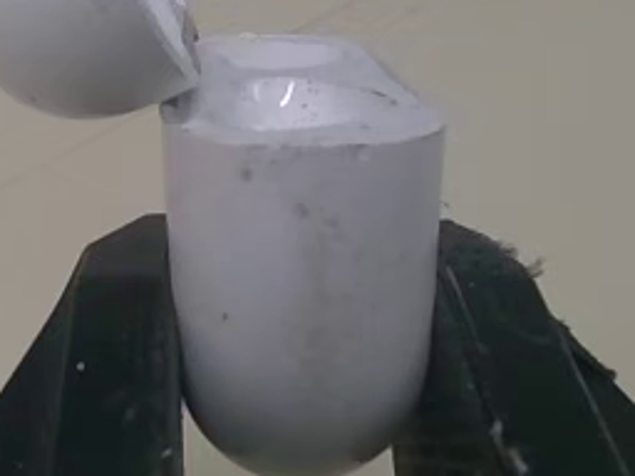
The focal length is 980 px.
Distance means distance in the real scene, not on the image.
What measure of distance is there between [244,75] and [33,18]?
1.6cm

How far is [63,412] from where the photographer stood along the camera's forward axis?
6.3cm

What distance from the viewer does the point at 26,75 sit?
0.226 ft

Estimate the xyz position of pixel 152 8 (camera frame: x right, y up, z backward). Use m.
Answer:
(-0.012, 0.016, -0.067)

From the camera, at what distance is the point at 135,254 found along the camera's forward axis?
0.078 m

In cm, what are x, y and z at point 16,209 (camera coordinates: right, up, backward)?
(-8.6, 0.8, -27.0)

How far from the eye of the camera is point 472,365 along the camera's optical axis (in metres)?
0.069

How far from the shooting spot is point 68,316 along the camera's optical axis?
71 millimetres

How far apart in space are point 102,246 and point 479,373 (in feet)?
0.104

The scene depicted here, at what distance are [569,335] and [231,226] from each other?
0.026 metres

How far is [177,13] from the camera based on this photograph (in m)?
0.073

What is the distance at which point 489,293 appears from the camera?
0.249ft

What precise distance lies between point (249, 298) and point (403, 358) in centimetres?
1.2

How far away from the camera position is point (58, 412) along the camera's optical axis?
63mm

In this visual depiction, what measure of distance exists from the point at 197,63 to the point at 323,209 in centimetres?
1.6

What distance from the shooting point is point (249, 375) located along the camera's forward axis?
0.234 feet

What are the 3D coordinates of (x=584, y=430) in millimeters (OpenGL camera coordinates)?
(17, -12, -67)
